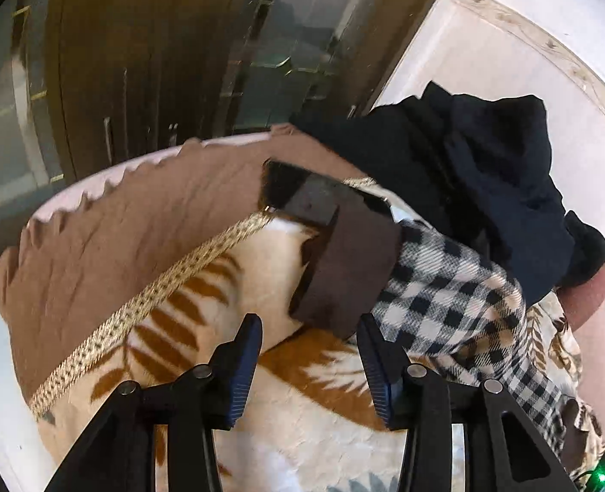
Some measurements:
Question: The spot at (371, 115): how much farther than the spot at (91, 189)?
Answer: By about 17.2 cm.

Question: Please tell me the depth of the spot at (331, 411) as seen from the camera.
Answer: I'd estimate 15.5 cm.

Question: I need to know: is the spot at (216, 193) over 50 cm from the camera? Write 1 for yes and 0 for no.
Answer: 0

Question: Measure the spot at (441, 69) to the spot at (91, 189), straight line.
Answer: The distance is about 101.8 cm.

